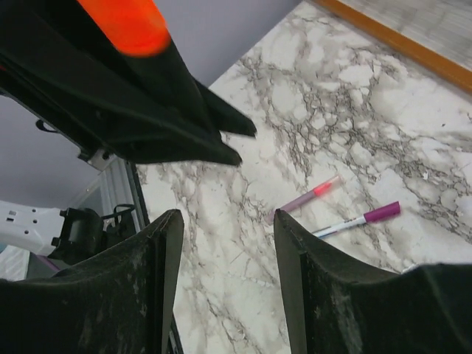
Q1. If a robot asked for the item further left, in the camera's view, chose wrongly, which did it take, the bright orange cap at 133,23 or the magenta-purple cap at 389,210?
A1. The magenta-purple cap.

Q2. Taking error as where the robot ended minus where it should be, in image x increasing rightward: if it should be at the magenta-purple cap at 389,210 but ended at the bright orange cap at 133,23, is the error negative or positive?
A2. Negative.

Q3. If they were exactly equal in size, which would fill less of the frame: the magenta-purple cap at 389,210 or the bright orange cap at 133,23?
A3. The magenta-purple cap.

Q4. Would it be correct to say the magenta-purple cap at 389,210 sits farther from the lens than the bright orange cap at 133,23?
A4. Yes.

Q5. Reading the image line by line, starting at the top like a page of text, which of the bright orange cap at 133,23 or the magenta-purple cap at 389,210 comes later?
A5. The magenta-purple cap.

